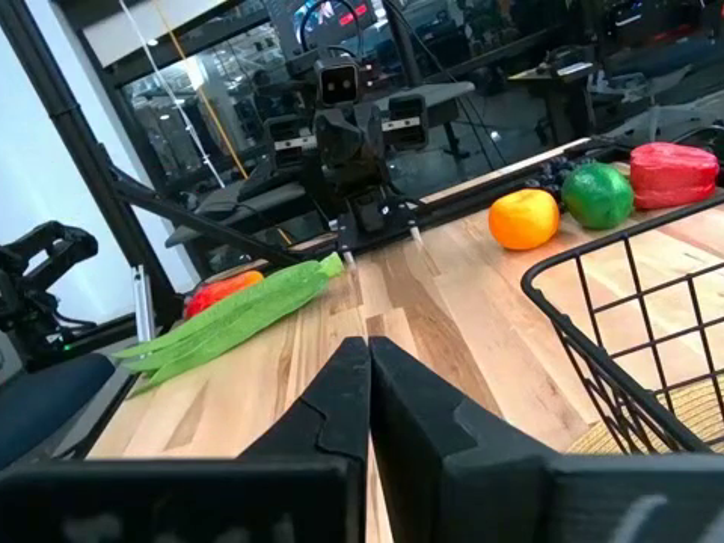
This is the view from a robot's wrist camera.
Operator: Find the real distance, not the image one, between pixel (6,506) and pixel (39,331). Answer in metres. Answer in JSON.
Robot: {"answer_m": 0.942}
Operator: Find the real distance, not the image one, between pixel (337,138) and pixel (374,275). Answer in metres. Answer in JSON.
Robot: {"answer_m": 0.200}
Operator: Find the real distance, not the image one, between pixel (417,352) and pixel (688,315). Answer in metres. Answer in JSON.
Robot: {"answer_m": 0.214}
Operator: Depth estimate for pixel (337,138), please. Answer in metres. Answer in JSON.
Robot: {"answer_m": 0.562}
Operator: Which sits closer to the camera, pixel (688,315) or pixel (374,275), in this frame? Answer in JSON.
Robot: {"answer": "pixel (688,315)"}
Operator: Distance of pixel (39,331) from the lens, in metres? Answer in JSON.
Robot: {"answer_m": 0.804}
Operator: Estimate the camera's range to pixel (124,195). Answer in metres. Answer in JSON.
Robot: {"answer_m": 0.716}
